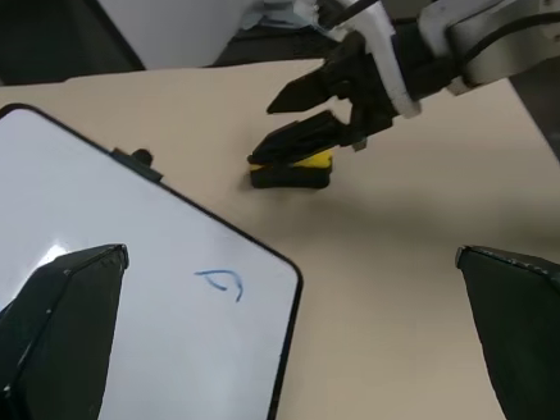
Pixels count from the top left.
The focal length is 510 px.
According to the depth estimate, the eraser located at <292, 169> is 411mm from the camera.
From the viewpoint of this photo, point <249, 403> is 233mm away.
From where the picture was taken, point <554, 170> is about 405mm away.
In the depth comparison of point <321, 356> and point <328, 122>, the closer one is point <321, 356>.
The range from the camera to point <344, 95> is 349mm.
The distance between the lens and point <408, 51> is 312mm.
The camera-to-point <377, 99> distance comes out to 333mm.
